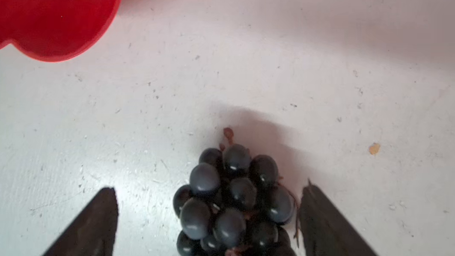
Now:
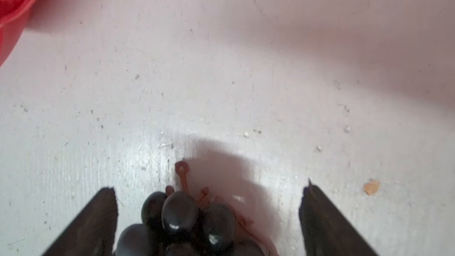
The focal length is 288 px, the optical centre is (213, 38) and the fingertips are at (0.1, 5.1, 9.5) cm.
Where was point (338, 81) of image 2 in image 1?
[356, 71]
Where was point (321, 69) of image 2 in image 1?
[345, 60]
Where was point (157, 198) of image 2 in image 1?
[212, 151]
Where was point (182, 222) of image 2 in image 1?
[241, 164]
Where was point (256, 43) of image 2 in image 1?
[300, 38]
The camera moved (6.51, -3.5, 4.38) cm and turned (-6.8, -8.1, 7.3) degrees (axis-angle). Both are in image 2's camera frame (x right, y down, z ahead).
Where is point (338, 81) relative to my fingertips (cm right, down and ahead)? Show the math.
Same point in image 1: (356, 71)
Lens distortion: small
With the camera's turn undone = (356, 71) rotated by (6.8, 8.1, -7.3) degrees = (412, 15)
Disparity in x = 412 - 338 = 74 px
Pixels from centre = 412 - 213 = 199 px
Depth = (focal length * move right - pixels from centre * move ahead) / disparity = (288 * 6.51 - 199 * 4.38) / 74 = (1874.88 - 871.62) / 74 = 1003.26 / 74 = 13.6 cm
Right of the camera = (x - centre x) * depth / focal length = (338 - 213) * 13.6 / 288 = 5.9 cm
Down from the camera = (y - centre y) * depth / focal length = (81 - 38) * 13.6 / 288 = 2.0 cm
Offset = (right, down, depth) - fingertips = (5.9, 2.0, 13.6) - (0.1, 5.1, 9.5) = (5.8, -3.1, 4.1) cm
Between the fingers? no
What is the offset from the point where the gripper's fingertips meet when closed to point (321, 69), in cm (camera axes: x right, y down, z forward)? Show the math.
Same point in image 1: (345, 60)
Lens distortion: small
With the camera's turn undone = (345, 60) rotated by (6.8, 8.1, -7.3) degrees = (398, 5)
Disparity in x = 398 - 321 = 77 px
Pixels from centre = 398 - 213 = 185 px
Depth = (focal length * move right - pixels from centre * move ahead) / disparity = (288 * 6.51 - 185 * 4.38) / 77 = (1874.88 - 810.3) / 77 = 1064.58 / 77 = 13.8 cm
Right of the camera = (x - centre x) * depth / focal length = (321 - 213) * 13.8 / 288 = 5.2 cm
Down from the camera = (y - centre y) * depth / focal length = (69 - 38) * 13.8 / 288 = 1.5 cm
Offset = (right, down, depth) - fingertips = (5.2, 1.5, 13.8) - (0.1, 5.1, 9.5) = (5.1, -3.6, 4.3) cm
Between the fingers? no
